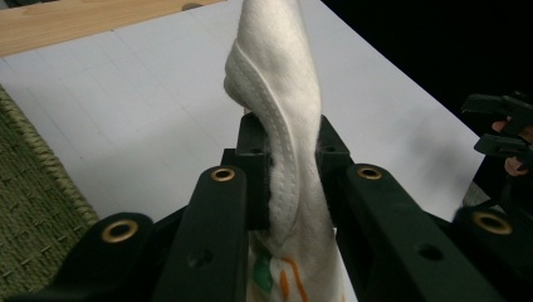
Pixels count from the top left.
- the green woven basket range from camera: 228 millimeters
